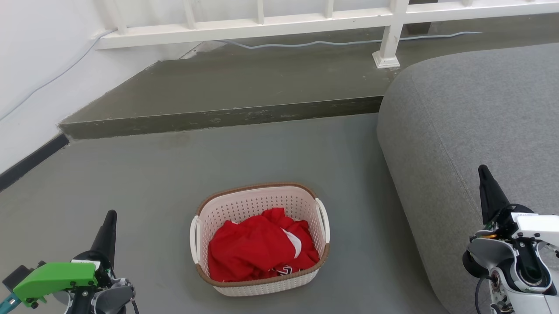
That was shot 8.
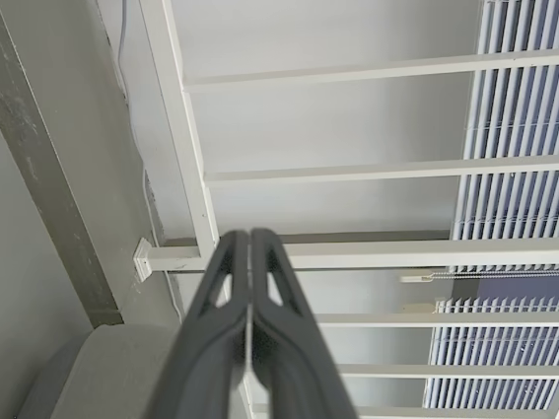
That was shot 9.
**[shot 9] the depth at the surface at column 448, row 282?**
about 113.6 cm

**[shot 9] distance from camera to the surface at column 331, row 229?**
about 121.3 cm

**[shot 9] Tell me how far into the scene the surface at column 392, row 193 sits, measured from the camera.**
about 114.7 cm

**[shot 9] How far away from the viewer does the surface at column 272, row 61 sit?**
about 100.5 cm

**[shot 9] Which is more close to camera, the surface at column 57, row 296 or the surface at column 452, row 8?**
the surface at column 57, row 296

